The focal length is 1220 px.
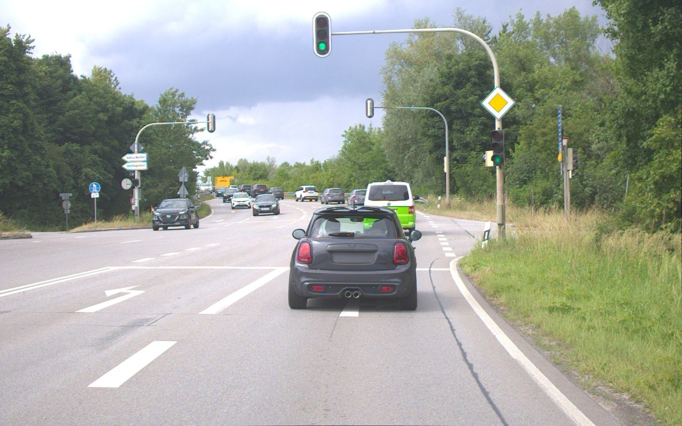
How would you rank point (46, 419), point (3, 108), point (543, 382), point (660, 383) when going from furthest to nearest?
point (3, 108)
point (543, 382)
point (660, 383)
point (46, 419)

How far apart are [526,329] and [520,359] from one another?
2777 mm

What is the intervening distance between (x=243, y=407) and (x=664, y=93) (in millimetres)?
19067

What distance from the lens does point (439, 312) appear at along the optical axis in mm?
16326

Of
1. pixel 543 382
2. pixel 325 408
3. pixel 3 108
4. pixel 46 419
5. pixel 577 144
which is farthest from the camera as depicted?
pixel 3 108

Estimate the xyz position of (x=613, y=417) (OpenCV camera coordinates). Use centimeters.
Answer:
(194, 146, 857)

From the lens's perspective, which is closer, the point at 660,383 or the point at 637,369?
the point at 660,383

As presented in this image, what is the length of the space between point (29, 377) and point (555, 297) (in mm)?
8749

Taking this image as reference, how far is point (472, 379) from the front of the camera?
10.3 m

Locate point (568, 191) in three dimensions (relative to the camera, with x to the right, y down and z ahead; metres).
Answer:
(11.10, -0.84, 58.70)

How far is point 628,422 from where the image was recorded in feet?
27.7

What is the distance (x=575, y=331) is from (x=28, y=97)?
199 ft

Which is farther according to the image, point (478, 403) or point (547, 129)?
point (547, 129)

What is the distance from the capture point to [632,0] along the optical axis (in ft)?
84.4

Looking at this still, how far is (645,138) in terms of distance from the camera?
94.1 ft

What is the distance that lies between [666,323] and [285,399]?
19.2 ft

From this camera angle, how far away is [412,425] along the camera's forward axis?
27.1 ft

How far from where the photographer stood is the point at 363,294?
15887 millimetres

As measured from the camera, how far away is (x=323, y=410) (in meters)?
8.74

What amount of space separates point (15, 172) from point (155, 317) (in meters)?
54.8

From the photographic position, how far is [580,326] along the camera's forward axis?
1351 cm

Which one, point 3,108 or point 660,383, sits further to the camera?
point 3,108

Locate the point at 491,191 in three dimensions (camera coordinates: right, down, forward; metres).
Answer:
(8.43, -0.95, 67.11)
